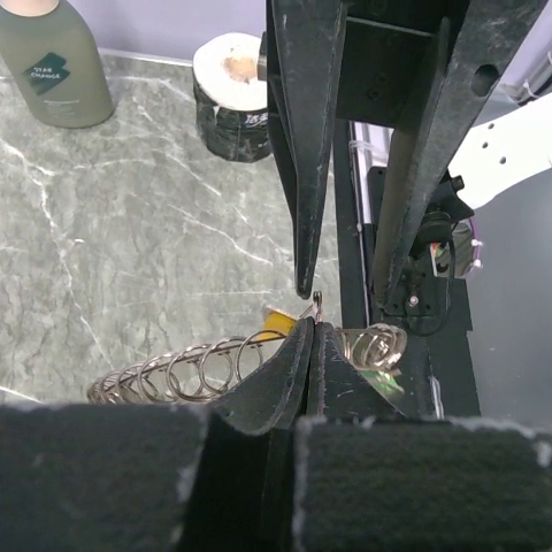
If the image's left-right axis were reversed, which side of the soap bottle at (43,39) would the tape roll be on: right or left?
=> left
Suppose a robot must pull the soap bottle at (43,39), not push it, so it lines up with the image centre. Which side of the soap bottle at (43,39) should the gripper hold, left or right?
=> right
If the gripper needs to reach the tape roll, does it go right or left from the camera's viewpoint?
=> left
